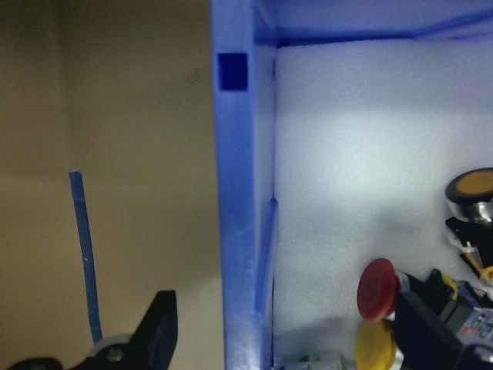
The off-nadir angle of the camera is 18°.
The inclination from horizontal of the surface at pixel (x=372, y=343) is 82°.
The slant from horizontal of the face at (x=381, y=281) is 78°.
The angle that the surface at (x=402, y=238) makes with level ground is 3°.
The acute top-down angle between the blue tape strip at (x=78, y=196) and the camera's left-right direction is 89°.
